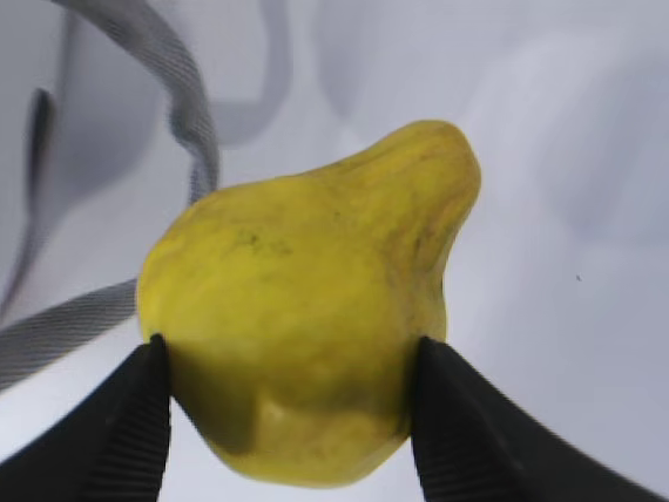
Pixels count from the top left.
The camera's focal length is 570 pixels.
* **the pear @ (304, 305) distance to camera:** 10.6 centimetres
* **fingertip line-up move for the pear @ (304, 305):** 0.3 centimetres to the right, 2.2 centimetres up
